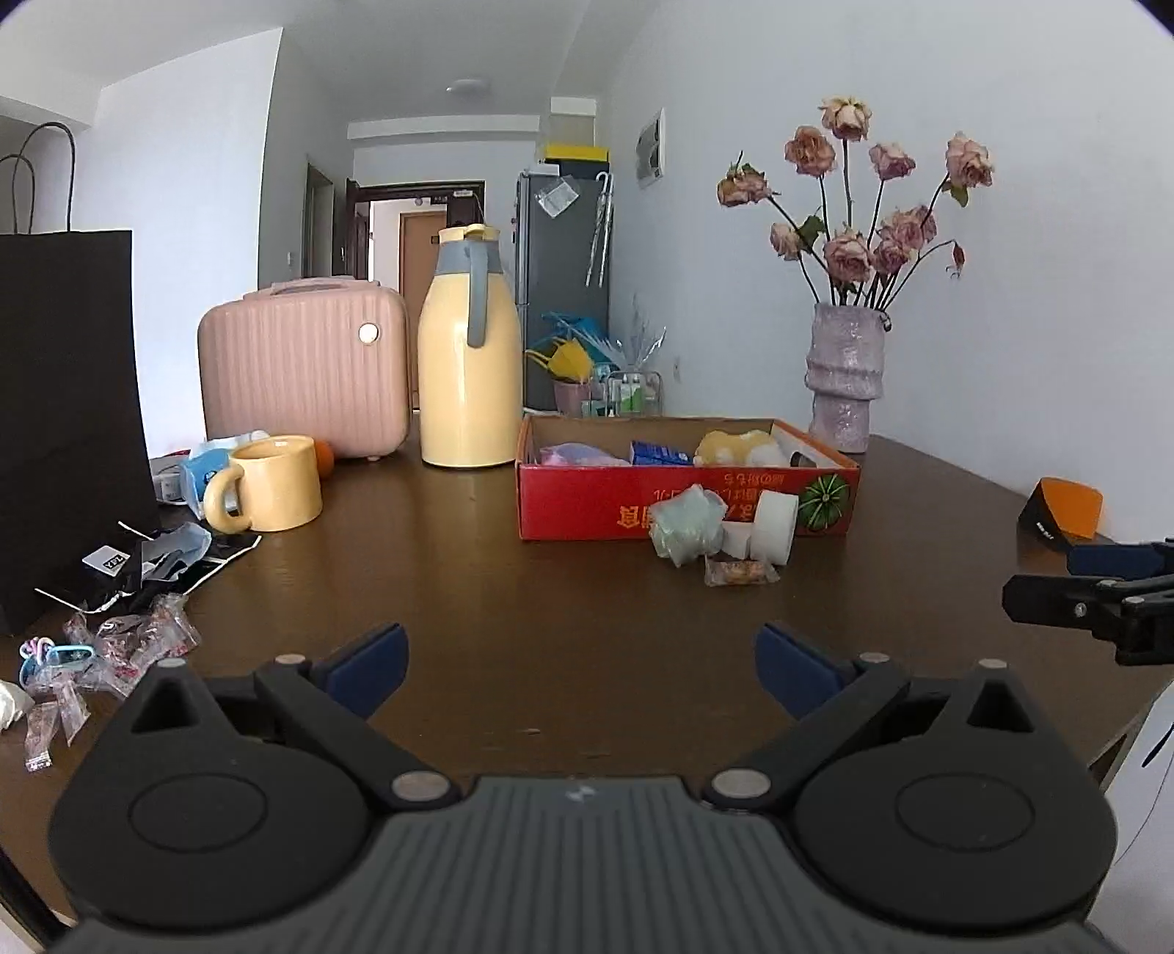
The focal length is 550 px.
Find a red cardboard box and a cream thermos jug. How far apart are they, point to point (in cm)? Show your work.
Red cardboard box: pixel (560, 501), depth ≈ 47.3 cm
Cream thermos jug: pixel (470, 329), depth ≈ 62.2 cm
Difference in the image plane ≈ 22.9 cm
Depth difference = 62.2 - 47.3 = 14.9 cm
Total distance = √(difference in the image plane² + depth difference²) = √(22.9² + 14.9²) = 27.3 cm
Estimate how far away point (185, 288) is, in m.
2.239
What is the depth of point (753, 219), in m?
1.470
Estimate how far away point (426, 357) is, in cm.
66.4
